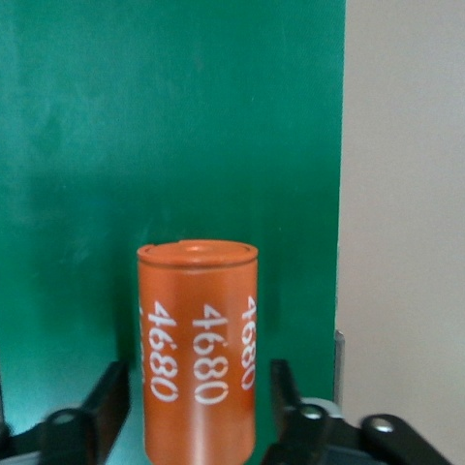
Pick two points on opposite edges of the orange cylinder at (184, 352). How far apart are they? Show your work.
Real size ≈ 3.9 cm
Edges: (141, 352), (255, 352)
Size in the image = 255 - 141 = 114 px
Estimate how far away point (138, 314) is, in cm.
15.7
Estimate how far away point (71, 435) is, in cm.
10.4
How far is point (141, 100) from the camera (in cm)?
14.6
